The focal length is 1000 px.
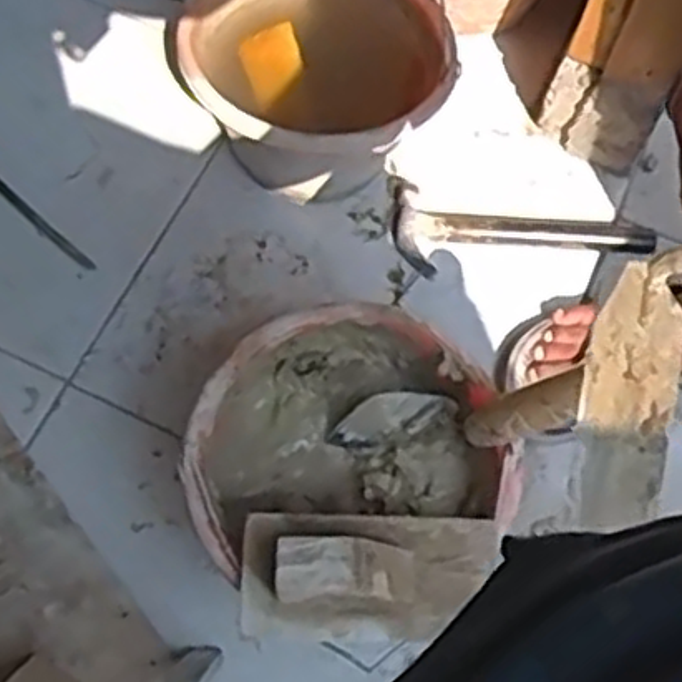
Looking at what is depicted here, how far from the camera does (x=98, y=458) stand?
2.972 ft

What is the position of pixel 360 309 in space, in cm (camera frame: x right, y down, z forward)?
(1.6, -2.5, 79.9)

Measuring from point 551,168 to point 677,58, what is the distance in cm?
19.1

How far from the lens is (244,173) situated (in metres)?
1.031

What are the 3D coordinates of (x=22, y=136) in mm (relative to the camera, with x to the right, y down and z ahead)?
(-343, -220, 1059)

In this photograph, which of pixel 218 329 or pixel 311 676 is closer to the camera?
pixel 311 676

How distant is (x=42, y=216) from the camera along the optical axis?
3.291 feet

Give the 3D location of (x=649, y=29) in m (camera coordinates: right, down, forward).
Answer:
(0.264, -0.267, 0.849)

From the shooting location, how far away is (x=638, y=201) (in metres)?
1.029

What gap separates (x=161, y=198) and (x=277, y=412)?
31.1 cm

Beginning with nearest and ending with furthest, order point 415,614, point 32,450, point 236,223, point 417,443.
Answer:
1. point 415,614
2. point 417,443
3. point 32,450
4. point 236,223

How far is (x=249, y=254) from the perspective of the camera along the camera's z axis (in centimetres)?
99.2

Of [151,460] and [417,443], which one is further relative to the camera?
[151,460]

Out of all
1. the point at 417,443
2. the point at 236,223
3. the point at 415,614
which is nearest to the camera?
the point at 415,614

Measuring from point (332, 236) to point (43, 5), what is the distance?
0.464 meters

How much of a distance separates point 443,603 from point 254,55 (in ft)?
1.745

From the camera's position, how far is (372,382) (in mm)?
832

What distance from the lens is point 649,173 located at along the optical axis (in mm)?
1038

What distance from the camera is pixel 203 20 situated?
3.046 ft

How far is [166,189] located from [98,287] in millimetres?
129

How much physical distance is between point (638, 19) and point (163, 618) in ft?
2.111

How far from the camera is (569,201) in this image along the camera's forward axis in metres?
1.021

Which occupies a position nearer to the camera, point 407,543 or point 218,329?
point 407,543
